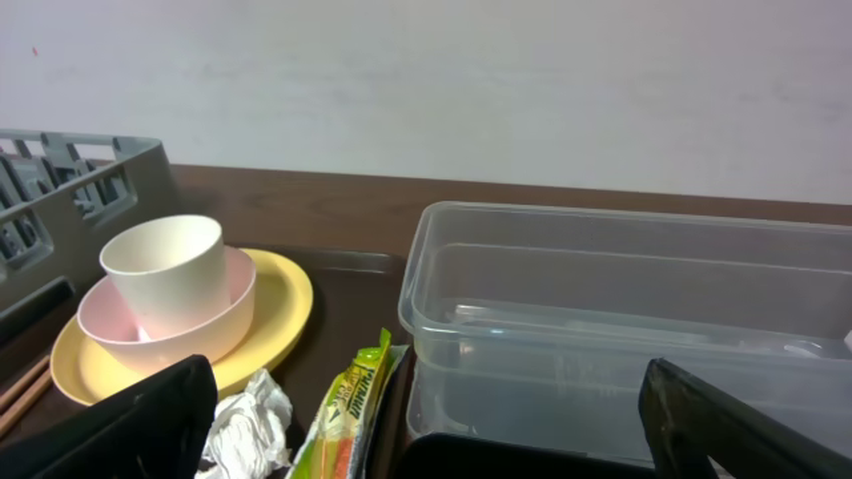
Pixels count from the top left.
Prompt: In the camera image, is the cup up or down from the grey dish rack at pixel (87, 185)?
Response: down

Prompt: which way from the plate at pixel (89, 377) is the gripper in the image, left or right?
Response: right

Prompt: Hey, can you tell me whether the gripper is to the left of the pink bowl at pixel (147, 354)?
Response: no

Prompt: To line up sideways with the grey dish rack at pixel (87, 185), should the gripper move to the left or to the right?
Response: left

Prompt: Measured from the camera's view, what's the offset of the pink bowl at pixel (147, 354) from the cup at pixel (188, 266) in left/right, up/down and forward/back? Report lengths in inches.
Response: left 1.4, down 2.3 and forward 0.5

